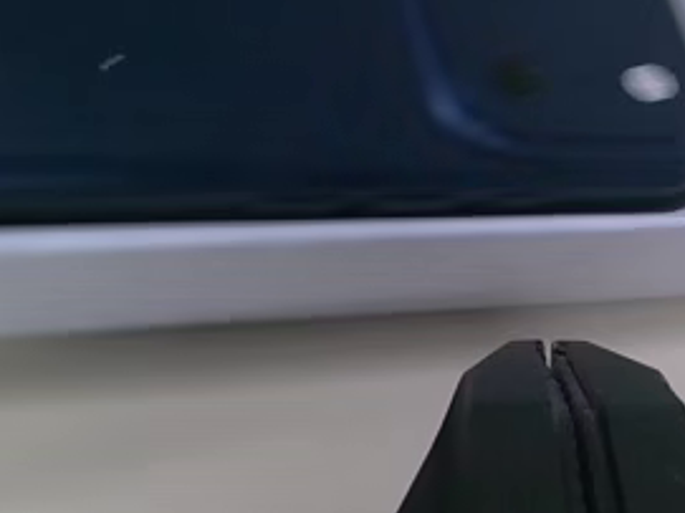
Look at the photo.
Prompt: How far is pixel (511, 428) from where the picture was taken? Roughly is fine.
Response: 3 in

Prompt: Work out how far pixel (506, 54) is from the camera's viewpoint. Roughly is fine.
Response: 5 in

Prompt: Compute the depth of pixel (175, 446) in camera coordinates. Roughly is fine.
Response: 4 in

Prompt: What depth does the camera see pixel (413, 11) at? Roughly is fine.
Response: 5 in

